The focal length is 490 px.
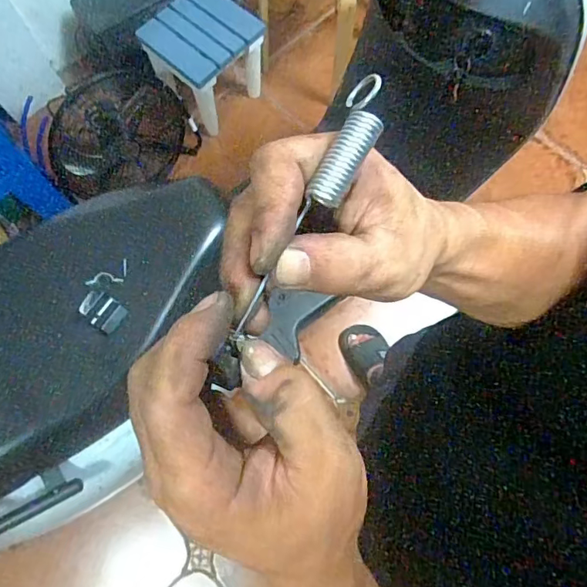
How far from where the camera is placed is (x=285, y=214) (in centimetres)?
18.1

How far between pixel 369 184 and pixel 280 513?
0.426 feet

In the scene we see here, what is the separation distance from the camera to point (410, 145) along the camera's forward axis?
90.9 cm

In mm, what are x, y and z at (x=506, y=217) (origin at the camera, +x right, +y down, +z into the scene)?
(125, -46, 303)

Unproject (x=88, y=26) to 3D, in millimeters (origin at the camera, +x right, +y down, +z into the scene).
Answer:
(-610, -795, 1349)

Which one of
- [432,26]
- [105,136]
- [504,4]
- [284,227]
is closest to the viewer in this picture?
[284,227]

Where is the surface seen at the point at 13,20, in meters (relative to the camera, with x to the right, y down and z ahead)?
(-0.754, -0.735, 1.200)

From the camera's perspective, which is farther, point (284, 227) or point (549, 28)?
point (549, 28)

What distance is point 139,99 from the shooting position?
49.59 inches

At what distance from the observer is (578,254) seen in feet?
1.06

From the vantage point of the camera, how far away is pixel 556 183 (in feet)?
4.79

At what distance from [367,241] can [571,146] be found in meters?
1.56

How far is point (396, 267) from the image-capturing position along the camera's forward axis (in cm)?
20.2

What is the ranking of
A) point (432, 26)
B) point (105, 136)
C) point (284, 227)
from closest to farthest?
point (284, 227) < point (432, 26) < point (105, 136)

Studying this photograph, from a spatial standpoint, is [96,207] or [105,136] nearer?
[96,207]

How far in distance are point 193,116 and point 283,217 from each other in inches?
51.51

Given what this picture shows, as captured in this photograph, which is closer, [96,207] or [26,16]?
[96,207]

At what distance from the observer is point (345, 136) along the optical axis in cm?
18.9

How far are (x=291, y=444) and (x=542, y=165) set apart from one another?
1521 millimetres

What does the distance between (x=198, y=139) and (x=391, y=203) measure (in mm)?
1309

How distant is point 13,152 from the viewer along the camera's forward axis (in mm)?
995

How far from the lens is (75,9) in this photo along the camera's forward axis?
130.6cm

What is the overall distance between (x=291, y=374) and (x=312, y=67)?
4.769 ft
